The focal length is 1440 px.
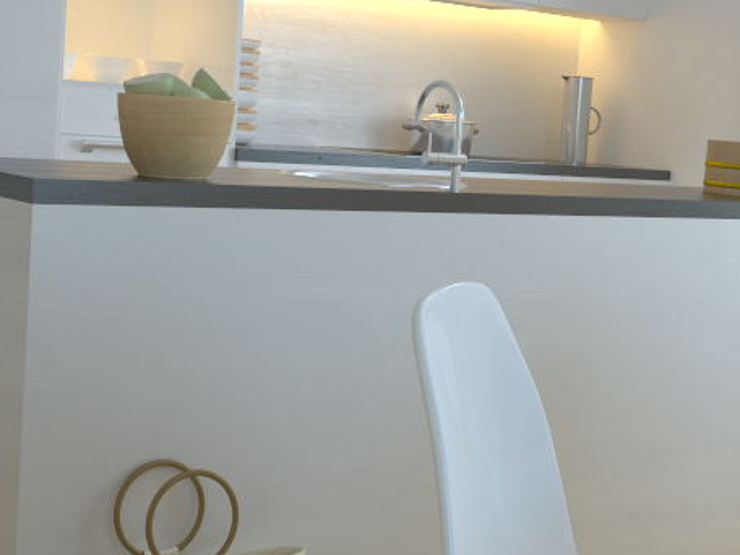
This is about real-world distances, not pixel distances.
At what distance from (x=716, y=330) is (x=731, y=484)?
385 mm

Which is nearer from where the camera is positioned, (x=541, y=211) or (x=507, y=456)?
(x=507, y=456)

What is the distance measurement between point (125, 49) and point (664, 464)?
255cm

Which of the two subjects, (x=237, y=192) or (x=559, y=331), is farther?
(x=559, y=331)

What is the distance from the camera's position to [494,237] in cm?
282

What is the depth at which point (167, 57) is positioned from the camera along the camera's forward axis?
486cm

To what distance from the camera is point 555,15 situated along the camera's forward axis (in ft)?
19.8

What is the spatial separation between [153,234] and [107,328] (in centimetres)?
17

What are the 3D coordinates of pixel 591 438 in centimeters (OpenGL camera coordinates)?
(47, -35, -305)

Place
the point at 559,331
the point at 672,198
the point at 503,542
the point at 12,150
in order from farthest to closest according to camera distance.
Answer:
1. the point at 12,150
2. the point at 672,198
3. the point at 559,331
4. the point at 503,542

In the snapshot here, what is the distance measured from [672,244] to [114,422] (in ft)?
4.41

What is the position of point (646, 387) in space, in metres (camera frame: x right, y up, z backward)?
(0.61, -0.24, -3.13)

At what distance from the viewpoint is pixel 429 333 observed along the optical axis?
5.09 feet

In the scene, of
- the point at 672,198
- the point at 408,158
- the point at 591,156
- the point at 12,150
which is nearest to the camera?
the point at 672,198

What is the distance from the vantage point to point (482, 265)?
2.81 metres

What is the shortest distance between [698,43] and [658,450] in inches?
111

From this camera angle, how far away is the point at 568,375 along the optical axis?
2987 millimetres

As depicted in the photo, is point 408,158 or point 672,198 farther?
point 408,158

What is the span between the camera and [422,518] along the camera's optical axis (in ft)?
9.20

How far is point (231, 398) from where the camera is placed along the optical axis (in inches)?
98.9

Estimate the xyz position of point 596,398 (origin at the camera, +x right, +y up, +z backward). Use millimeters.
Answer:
(484, -258, -3045)

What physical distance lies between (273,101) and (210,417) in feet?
9.56

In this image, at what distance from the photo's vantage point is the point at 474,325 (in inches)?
66.8
